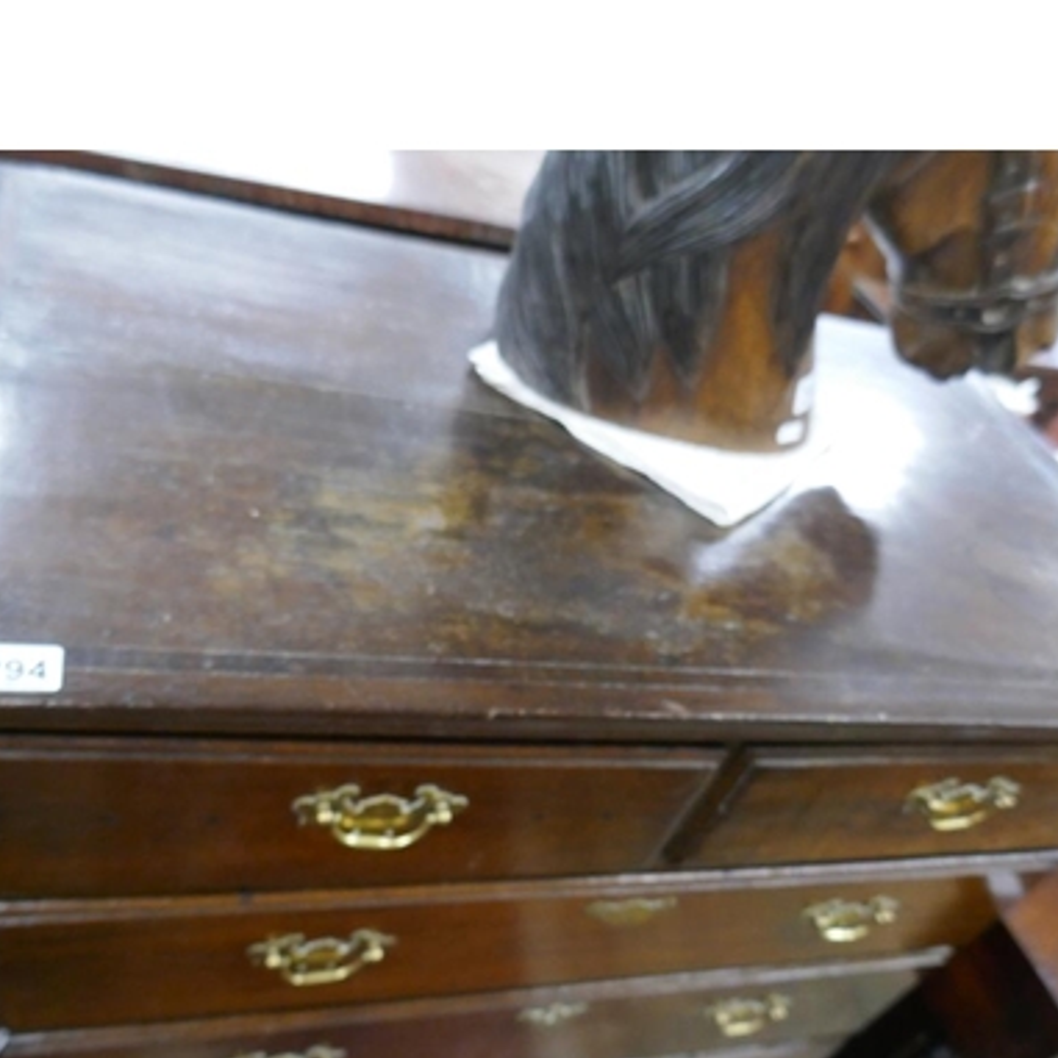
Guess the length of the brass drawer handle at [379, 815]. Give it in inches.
Roughly 3.9 inches
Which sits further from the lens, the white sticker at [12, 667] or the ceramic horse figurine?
The ceramic horse figurine
